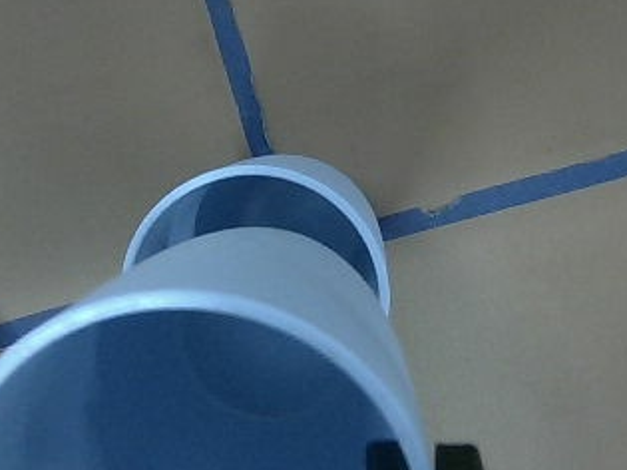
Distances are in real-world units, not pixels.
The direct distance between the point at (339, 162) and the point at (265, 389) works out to 13.3 centimeters.
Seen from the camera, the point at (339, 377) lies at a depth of 24.0 centimeters.
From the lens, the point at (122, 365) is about 21.5 centimeters away.
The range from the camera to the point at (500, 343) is 36.6 centimeters.
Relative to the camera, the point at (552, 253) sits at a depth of 35.6 centimeters.
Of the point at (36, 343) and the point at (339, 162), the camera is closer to the point at (36, 343).
